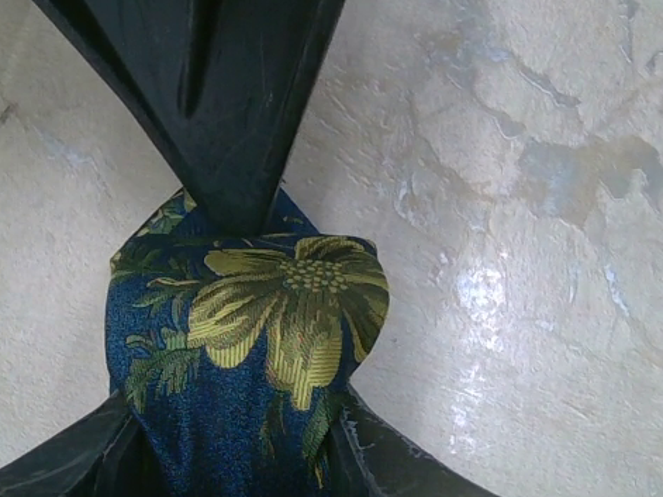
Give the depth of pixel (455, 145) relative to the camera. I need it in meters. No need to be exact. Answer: 0.19
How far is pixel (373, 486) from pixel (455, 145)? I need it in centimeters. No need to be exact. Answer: 14
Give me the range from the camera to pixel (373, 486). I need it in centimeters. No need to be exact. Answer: 7
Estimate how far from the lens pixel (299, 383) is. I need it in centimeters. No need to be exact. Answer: 10
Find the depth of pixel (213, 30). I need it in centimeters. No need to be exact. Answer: 11
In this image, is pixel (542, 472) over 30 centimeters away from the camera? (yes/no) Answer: no
